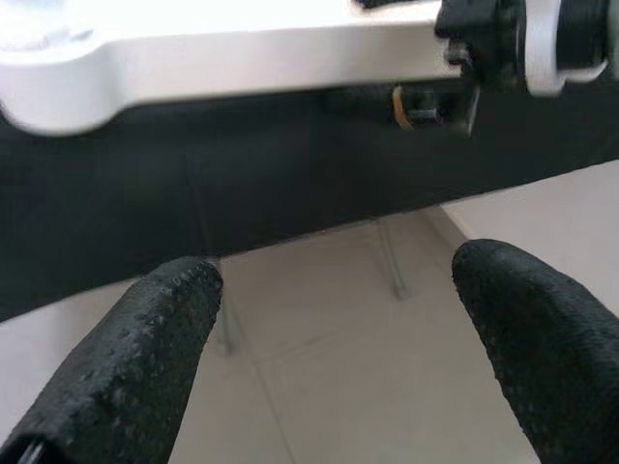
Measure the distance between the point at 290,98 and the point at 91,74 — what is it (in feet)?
0.334

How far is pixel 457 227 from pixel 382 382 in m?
0.446

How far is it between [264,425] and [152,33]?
756 mm

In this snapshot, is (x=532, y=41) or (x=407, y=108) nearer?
(x=532, y=41)

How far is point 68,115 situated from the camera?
169 millimetres

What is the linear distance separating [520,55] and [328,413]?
2.517 feet

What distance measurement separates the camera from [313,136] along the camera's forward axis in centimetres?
23.6

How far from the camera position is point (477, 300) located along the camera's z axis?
88 mm

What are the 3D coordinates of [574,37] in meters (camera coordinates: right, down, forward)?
(0.103, -0.077, 0.157)

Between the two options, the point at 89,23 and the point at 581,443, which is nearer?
the point at 581,443

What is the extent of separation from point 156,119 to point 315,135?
0.291 ft

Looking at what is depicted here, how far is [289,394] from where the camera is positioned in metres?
0.801

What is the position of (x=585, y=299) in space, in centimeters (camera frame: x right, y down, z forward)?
(4.7, 1.2, 6.8)

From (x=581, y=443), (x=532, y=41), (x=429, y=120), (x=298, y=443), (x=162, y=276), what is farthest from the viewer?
(x=298, y=443)

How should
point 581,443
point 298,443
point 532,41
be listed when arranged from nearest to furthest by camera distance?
point 581,443
point 532,41
point 298,443

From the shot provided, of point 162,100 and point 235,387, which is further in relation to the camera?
point 235,387

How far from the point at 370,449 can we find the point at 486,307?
0.805 m

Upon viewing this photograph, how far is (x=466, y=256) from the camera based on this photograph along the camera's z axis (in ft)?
0.309

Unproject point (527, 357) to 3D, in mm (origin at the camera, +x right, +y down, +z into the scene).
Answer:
(39, 23, 72)

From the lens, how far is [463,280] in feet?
0.308

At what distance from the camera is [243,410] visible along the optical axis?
0.776 meters

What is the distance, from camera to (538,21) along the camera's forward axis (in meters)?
0.160

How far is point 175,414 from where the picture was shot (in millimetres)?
72
